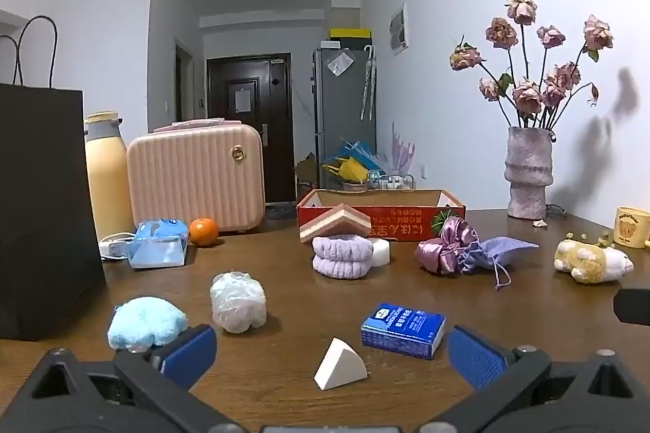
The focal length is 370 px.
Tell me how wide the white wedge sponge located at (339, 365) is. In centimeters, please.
3.8cm.
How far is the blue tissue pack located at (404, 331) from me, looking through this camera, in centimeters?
34.0cm.
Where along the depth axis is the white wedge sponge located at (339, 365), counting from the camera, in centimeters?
29.5cm.
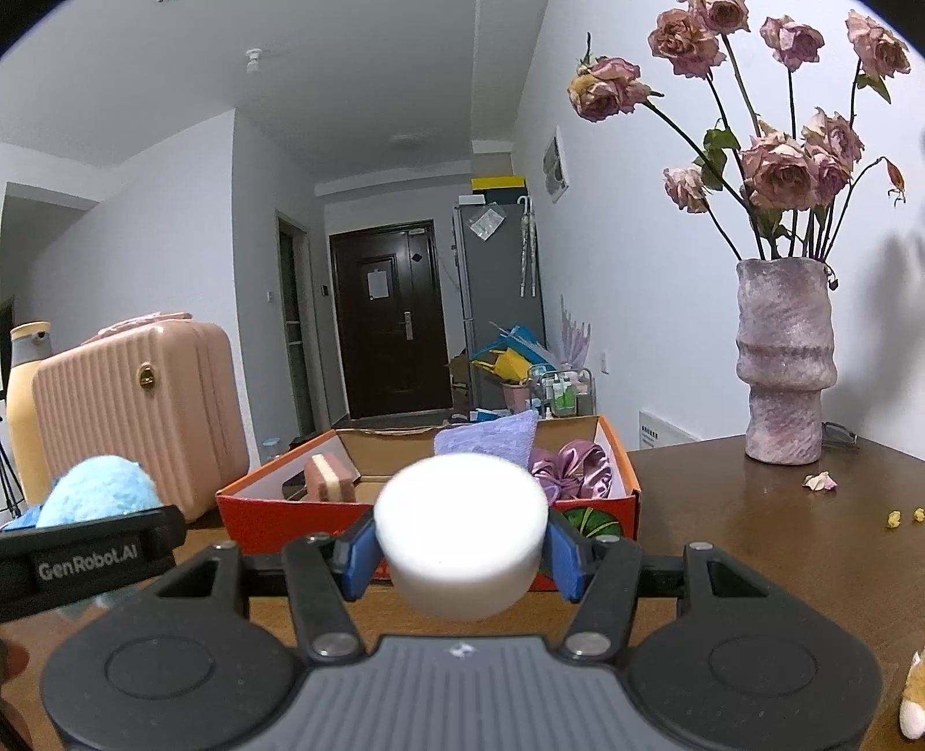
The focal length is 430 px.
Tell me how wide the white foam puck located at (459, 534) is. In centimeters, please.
5.0cm.
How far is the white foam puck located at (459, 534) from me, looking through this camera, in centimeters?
11.9cm.
